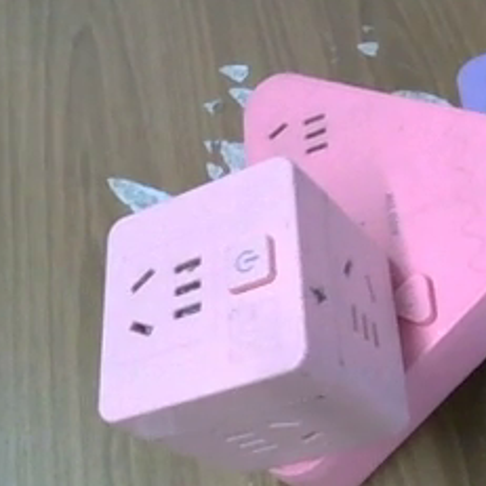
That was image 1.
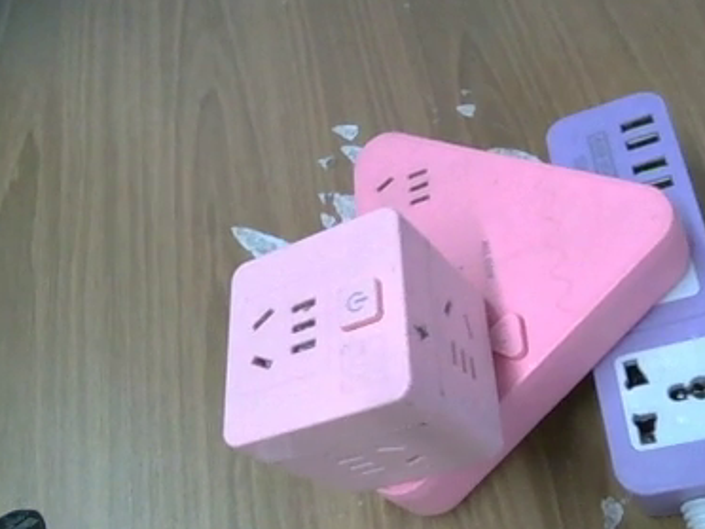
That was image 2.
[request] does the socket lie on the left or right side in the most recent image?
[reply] Right.
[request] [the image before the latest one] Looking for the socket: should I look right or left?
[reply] Right.
